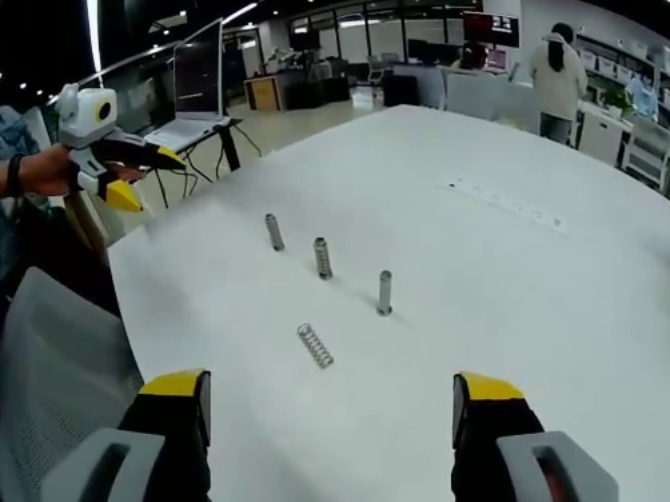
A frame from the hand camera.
Estimate the distance from the camera to the spot at 423,208. [feet] Number only.

1.5

Distance from camera to the spot at 288,54 minus distance to the spot at 303,441: what is it? [feet] Number only.

13.7

Estimate how far from the lens the spot at 252,138 is. [feet] Number only.

11.4

depth of the spot at 334,106
[feet] Number only.

14.5

The spot at 373,449 or the spot at 278,136, farther from camera?

spot at 278,136

How far do you reckon the spot at 252,138 is from the spot at 288,54? [feet] Number only.

7.9

Distance of the spot at 278,136 relative to the spot at 334,106? [feet] Number only.

5.5

Can you measure the spot at 373,449 to the spot at 423,208? [feet] Number only.

1.2

